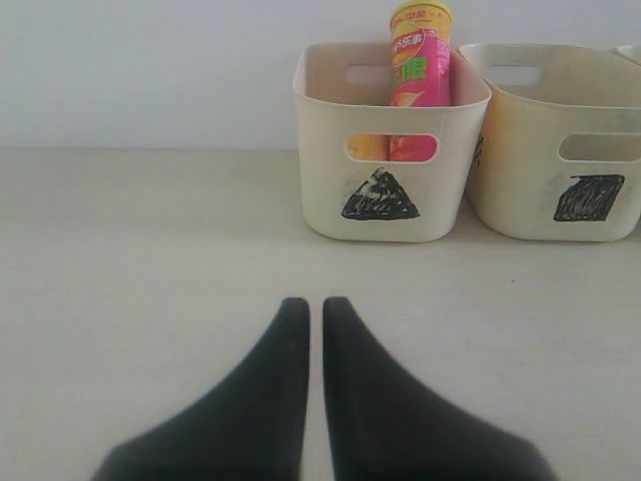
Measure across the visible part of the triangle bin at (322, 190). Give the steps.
True size ≈ 16.1 cm
Edges: (297, 142), (476, 142)
Size in the image = 476 - 297 = 179 px
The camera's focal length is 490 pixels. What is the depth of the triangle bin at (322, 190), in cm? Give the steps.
Depth = focal length * true size / size in the image = 490 * 16.1 / 179 = 44.1 cm
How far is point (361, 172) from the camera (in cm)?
45.0
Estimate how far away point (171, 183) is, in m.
0.620
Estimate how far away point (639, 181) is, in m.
0.456
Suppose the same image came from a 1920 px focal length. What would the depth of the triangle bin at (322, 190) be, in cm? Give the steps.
Depth = focal length * true size / size in the image = 1920 * 16.1 / 179 = 172.7 cm
